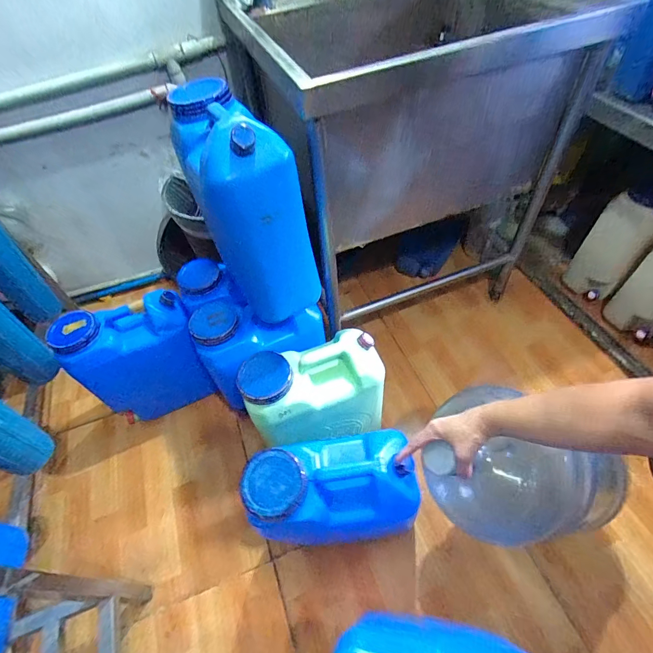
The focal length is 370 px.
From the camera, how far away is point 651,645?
0.84 metres

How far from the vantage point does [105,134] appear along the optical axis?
1233mm

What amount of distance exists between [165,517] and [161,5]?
1431mm

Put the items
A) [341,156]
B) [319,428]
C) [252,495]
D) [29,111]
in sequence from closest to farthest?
1. [252,495]
2. [341,156]
3. [319,428]
4. [29,111]

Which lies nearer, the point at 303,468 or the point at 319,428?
the point at 303,468

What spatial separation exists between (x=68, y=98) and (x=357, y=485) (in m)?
1.39

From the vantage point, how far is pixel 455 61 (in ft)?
2.18

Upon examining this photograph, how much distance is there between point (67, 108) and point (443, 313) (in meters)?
1.42

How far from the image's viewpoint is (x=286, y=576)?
0.96 m

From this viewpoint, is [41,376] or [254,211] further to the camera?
[41,376]

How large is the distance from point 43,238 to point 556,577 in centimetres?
194.1

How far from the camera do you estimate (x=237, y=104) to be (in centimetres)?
71.8

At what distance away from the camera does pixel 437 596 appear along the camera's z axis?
902mm

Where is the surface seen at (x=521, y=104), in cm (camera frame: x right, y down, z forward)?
(45.8, -52.1, 87.6)

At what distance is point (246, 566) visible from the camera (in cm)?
98.2

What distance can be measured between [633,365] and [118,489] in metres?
1.76

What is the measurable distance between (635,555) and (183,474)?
1251 mm

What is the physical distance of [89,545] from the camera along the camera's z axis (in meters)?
1.05

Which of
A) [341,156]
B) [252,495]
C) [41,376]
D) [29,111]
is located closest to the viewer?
[252,495]

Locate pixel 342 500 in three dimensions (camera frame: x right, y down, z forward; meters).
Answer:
(0.030, 0.320, 0.685)

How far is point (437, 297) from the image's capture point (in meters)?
1.45

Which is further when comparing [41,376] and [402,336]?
[402,336]

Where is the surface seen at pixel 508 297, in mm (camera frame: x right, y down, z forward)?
(727, -114, 1487)
